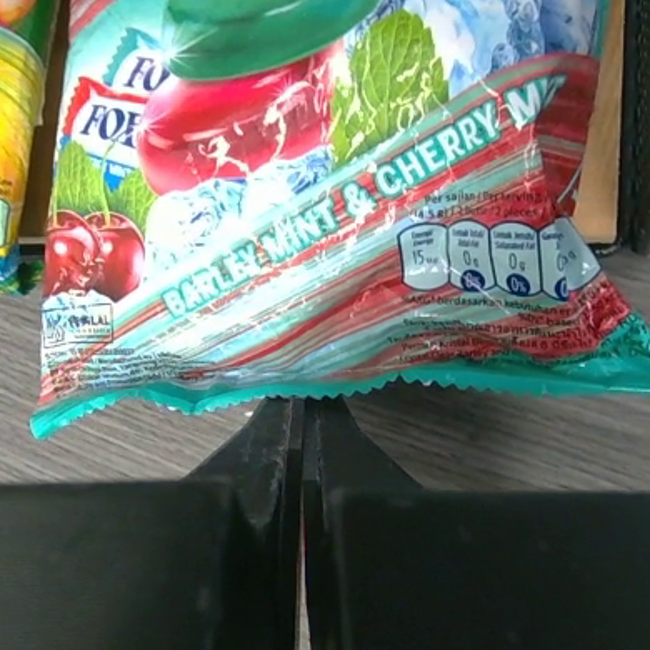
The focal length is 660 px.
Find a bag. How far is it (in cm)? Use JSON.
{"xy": [325, 117], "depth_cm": 11.7}
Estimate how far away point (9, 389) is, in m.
0.195
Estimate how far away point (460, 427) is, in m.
0.146
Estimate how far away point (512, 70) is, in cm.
10.8
